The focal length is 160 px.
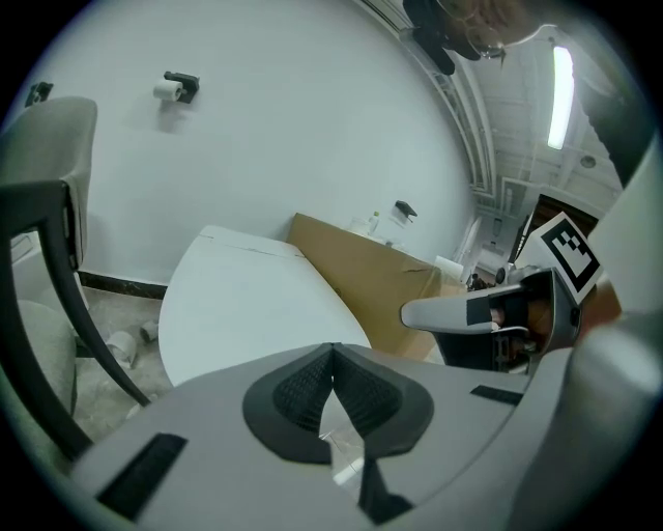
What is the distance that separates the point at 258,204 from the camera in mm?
742

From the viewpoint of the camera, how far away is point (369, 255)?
0.412 metres

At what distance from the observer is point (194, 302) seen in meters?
0.197

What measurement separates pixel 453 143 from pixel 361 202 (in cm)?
190.6

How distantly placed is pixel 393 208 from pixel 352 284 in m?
1.142

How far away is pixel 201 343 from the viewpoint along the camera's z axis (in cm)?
15.0

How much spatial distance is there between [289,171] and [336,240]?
52.7cm

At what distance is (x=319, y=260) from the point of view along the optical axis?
579 millimetres

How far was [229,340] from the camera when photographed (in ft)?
0.575

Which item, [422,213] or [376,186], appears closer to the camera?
[376,186]

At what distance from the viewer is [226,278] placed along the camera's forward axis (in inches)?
11.41

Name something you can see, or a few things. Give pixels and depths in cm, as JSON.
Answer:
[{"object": "lid", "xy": [249, 312], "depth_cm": 23.8}]

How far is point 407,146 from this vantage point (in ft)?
3.574

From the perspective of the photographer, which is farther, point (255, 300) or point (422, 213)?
point (422, 213)

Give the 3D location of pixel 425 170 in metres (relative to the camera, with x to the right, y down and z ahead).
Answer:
(1.004, -1.000, 1.333)

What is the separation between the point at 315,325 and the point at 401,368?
0.228 m

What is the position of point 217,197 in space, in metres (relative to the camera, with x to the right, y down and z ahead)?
(-0.534, -0.329, 0.621)

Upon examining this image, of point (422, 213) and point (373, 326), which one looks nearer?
point (373, 326)
